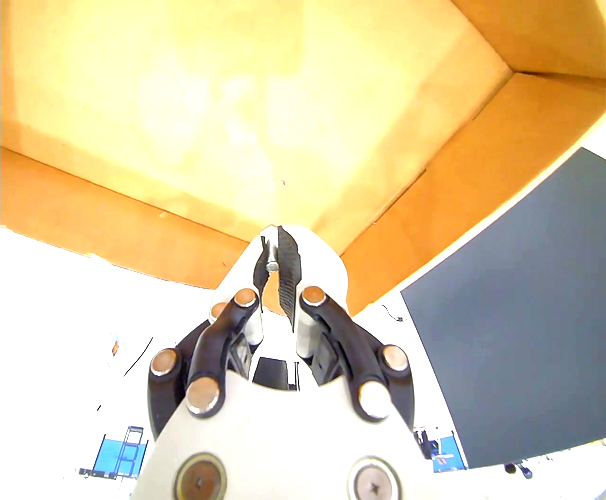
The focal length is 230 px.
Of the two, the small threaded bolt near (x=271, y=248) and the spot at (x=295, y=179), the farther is the spot at (x=295, y=179).
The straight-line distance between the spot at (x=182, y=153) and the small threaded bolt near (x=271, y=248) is 9 cm.
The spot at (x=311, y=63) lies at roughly 12 cm from the camera.
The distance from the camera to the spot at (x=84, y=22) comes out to 11 cm.
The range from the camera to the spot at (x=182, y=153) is 15 cm.
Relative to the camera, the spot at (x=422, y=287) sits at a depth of 89 cm.
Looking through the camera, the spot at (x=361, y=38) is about 11 cm away.
